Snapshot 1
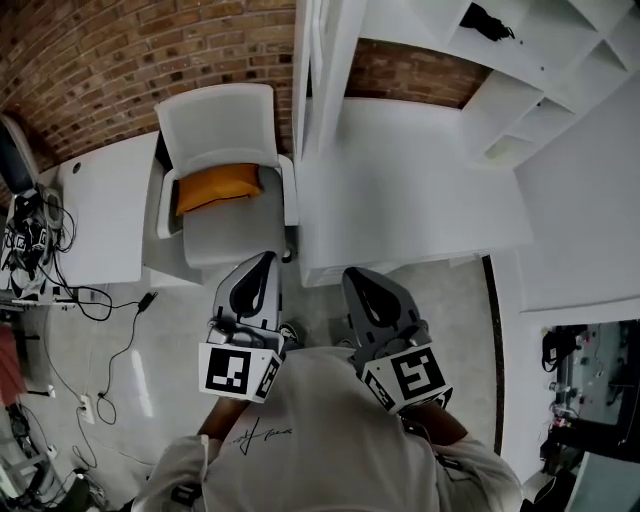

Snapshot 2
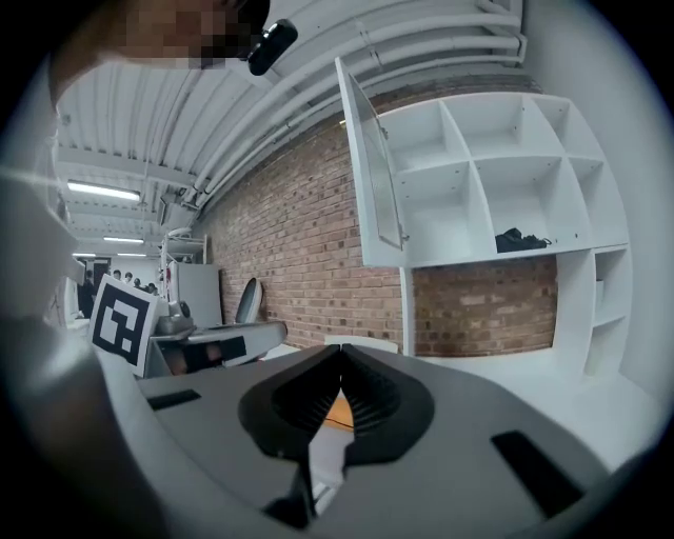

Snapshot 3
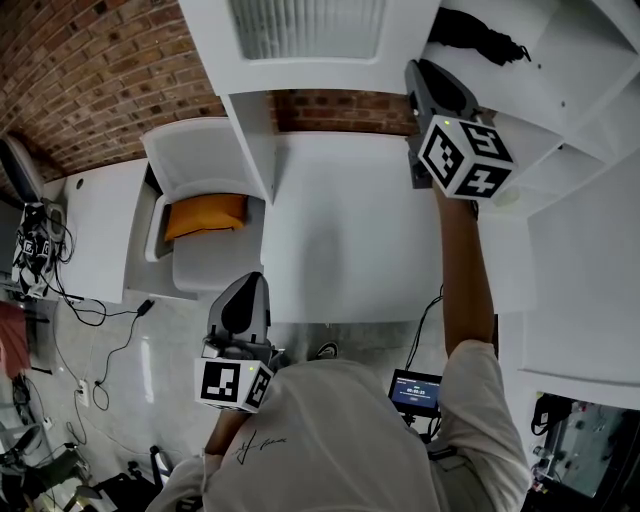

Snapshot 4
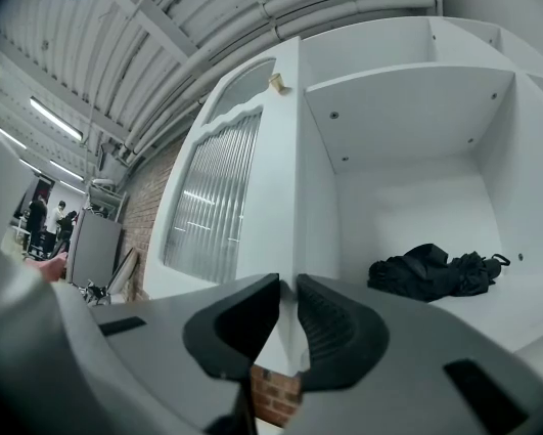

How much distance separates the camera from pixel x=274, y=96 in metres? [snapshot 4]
0.176 m

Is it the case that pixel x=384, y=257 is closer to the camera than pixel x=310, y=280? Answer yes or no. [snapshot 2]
Yes

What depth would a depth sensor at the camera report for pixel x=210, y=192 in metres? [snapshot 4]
0.217 m

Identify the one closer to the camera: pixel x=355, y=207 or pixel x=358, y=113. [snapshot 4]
Pixel x=358, y=113

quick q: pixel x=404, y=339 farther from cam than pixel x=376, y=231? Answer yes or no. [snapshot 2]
Yes

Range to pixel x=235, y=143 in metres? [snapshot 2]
1.183 m

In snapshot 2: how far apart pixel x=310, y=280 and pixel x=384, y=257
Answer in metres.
0.832 m

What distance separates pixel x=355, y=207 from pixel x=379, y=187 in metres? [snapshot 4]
0.074 m

